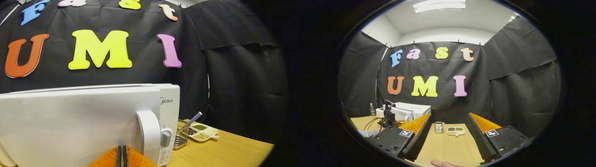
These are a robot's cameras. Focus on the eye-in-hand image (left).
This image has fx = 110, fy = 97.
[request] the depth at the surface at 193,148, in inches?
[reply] 12.2
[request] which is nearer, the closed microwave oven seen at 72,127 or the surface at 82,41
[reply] closed microwave oven seen at 72,127
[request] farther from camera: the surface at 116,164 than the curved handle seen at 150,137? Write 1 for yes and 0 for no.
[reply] 0
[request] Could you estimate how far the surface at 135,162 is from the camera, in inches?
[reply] 3.4
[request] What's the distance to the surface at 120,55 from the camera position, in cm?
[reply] 60.4
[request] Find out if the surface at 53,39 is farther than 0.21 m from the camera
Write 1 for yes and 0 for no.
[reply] 1
